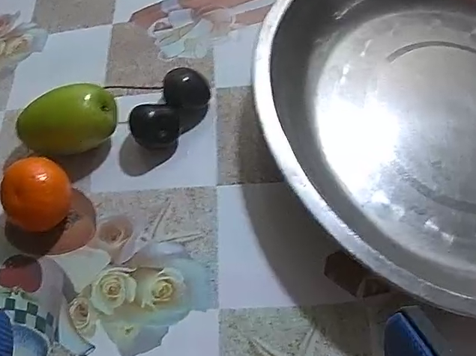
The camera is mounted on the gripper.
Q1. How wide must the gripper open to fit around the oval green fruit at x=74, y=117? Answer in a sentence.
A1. To grasp the oval green fruit at x=74, y=117, the gripper must open about 0.035 meters.

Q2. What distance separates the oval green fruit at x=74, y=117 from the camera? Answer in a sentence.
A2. Relative to the camera, the oval green fruit at x=74, y=117 sits at a depth of 0.222 meters.

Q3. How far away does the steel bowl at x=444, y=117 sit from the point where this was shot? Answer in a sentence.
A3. The steel bowl at x=444, y=117 lies at roughly 0.224 meters from the camera.

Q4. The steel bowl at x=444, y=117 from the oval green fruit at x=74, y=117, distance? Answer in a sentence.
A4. From the steel bowl at x=444, y=117 to the oval green fruit at x=74, y=117 it is 0.197 meters.

